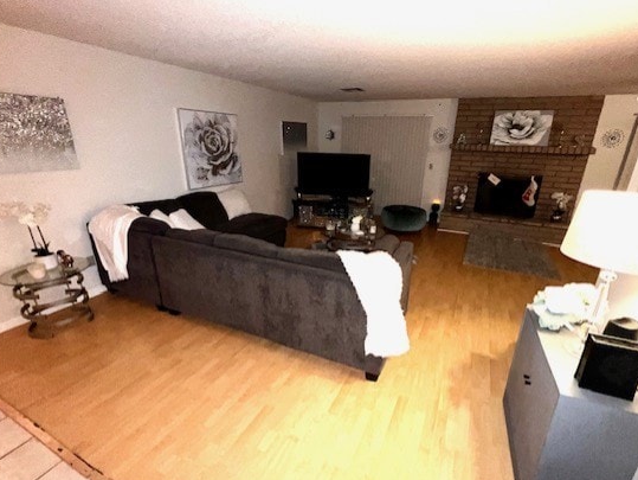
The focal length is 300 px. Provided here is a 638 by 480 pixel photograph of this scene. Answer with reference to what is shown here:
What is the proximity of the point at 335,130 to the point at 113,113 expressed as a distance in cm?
418

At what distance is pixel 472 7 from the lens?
5.16ft

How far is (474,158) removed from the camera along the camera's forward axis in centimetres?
513

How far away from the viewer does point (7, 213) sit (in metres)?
2.26

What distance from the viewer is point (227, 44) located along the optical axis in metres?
2.44

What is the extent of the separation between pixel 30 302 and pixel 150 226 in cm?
126

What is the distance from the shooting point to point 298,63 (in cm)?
295

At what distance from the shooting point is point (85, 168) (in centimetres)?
283

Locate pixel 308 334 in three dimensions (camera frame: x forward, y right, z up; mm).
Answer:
(2038, -61, -652)

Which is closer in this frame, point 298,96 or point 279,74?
point 279,74

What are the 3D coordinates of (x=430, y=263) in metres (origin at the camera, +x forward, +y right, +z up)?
(3.85, 1.50, -0.32)

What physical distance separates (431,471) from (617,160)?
5541mm

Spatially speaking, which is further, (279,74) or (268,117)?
(268,117)

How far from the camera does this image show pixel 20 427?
1.71 m

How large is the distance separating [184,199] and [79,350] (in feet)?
5.77

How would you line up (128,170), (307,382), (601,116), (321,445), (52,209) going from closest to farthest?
(321,445)
(307,382)
(52,209)
(128,170)
(601,116)

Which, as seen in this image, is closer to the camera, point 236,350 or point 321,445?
point 321,445

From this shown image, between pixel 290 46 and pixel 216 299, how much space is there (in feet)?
6.81

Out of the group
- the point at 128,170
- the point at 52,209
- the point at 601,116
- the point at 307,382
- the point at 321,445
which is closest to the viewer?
the point at 321,445

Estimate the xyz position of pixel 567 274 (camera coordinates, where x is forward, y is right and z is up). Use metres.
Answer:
(3.44, 3.10, -0.43)

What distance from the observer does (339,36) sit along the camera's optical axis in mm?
2111

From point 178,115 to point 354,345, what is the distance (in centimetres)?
319

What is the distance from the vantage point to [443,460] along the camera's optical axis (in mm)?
1435
